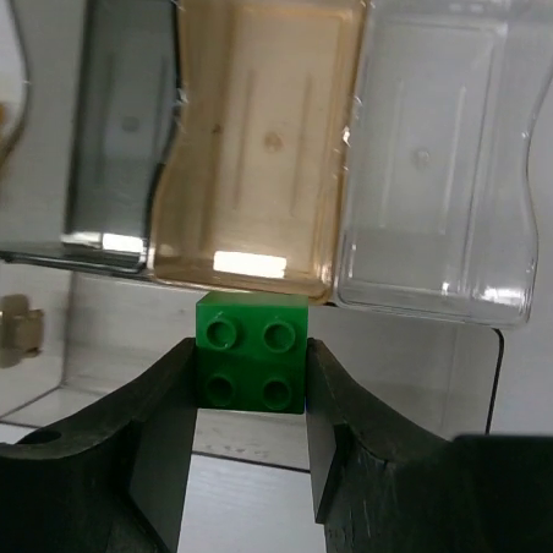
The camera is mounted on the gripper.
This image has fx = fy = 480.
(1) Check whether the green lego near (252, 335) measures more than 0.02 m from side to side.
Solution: Yep.
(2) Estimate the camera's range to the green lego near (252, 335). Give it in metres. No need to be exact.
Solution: Roughly 0.14 m.
